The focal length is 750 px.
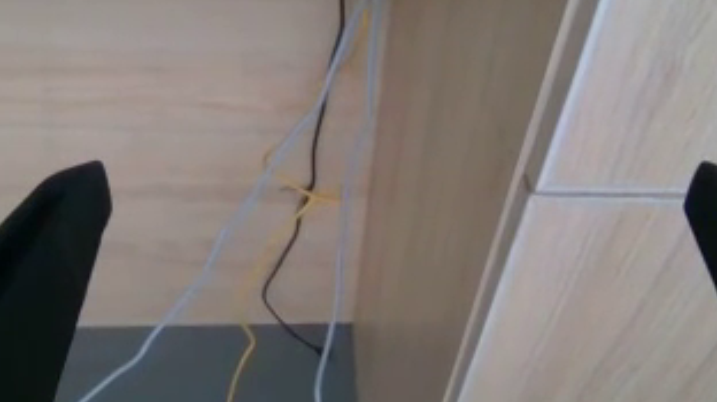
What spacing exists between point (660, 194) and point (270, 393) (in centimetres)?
88.9

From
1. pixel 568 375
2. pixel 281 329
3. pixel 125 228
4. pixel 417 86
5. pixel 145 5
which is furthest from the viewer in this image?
pixel 281 329

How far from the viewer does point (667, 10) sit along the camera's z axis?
12.37 inches

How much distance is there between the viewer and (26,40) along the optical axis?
0.873 metres

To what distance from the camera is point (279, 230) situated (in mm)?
1122

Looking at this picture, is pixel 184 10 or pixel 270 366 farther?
pixel 270 366

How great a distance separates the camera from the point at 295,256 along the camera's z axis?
1155 millimetres

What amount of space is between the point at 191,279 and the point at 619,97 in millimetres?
942

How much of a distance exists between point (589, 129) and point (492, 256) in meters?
0.114

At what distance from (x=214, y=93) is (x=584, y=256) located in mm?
608

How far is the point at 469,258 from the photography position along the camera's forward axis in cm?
49.5

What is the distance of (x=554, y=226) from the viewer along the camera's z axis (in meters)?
0.424

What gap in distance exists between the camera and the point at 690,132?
1.218 ft

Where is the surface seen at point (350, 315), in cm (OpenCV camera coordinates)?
(-1.5, 19.7, 125.8)

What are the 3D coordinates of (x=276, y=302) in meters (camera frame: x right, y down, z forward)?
(-0.136, 0.171, 1.236)

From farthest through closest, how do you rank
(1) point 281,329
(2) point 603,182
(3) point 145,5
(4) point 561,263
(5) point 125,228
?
(1) point 281,329 > (5) point 125,228 > (3) point 145,5 > (4) point 561,263 > (2) point 603,182

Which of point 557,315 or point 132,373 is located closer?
point 557,315

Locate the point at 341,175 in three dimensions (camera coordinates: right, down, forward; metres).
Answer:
(-0.025, -0.031, 1.040)

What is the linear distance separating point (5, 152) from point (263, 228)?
36.6 centimetres

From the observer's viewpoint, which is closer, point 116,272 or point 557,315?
point 557,315

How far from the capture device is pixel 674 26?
321 millimetres

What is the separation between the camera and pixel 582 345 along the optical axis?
520 millimetres

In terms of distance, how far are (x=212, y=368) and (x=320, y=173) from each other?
397 millimetres
